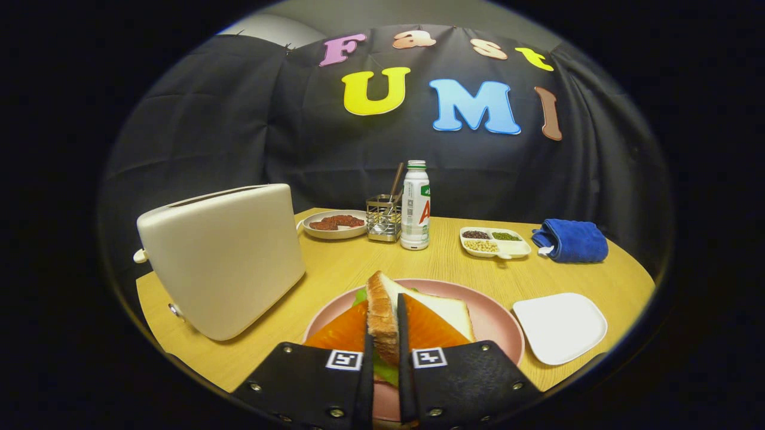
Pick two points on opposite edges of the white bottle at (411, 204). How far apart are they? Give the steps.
True size ≈ 5.8 cm
Opposite edges: (401, 204), (429, 205)
Size in pixels = √((429 − 401)² + (205 − 204)²) = 28 px
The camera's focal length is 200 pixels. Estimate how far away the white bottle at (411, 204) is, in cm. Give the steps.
Depth = focal length × true size / size in pixels = 200 × 5.8 / 28 = 41.4 cm
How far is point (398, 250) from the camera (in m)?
0.411
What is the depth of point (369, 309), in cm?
12.0
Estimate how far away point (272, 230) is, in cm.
21.3
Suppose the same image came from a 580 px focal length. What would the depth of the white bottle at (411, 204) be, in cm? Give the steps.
Depth = focal length × true size / size in pixels = 580 × 5.8 / 28 = 120.1 cm
